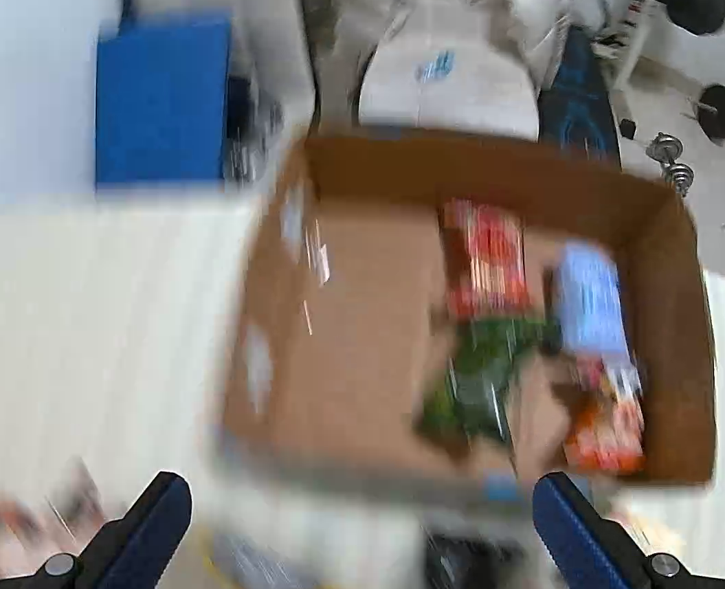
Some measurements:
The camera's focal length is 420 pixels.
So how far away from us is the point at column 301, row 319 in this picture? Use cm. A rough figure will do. 35 cm.
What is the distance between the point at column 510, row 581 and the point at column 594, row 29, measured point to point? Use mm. 1956 mm.
